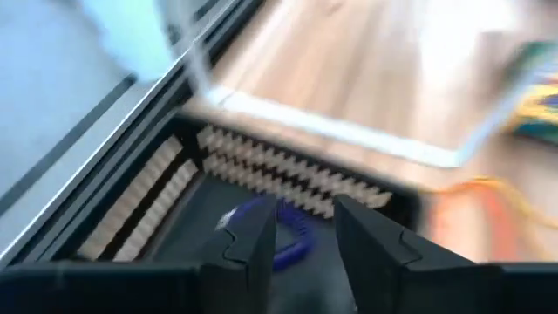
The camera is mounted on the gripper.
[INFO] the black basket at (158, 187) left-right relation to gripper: left
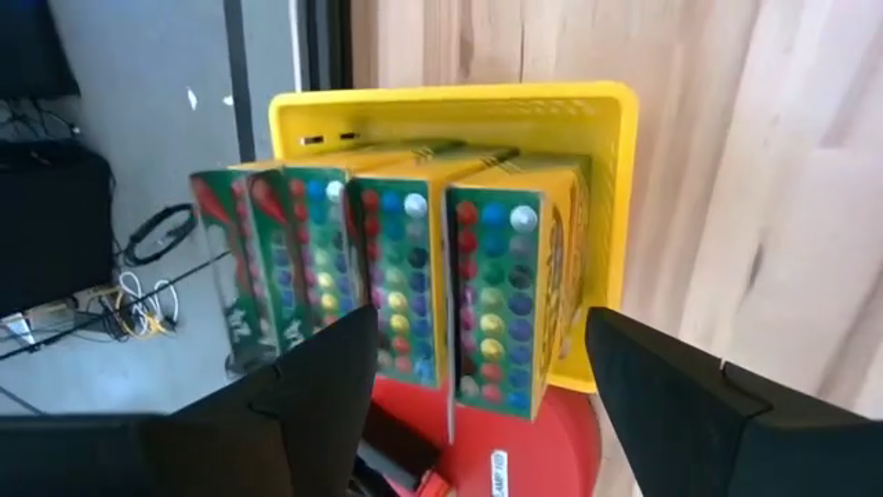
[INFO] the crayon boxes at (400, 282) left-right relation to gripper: left
